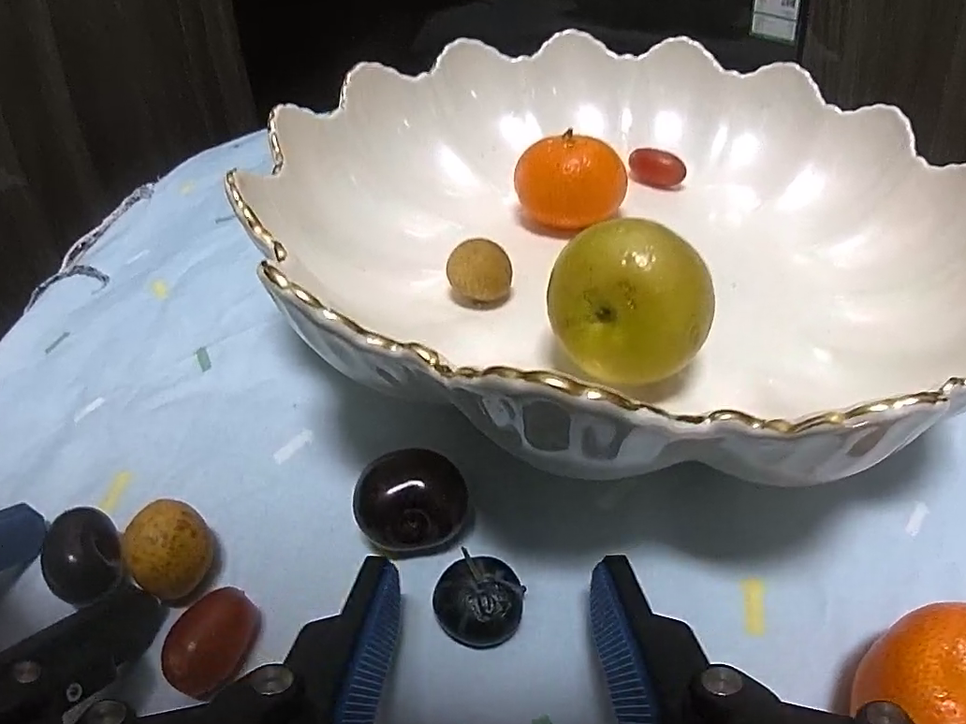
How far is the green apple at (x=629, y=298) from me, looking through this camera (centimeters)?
14.3
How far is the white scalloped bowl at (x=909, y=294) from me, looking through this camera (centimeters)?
17.3
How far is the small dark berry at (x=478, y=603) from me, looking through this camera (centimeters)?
12.3
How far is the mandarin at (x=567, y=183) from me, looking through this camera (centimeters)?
21.3
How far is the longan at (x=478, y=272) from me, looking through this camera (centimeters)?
19.0
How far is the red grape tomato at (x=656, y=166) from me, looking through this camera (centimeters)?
25.0
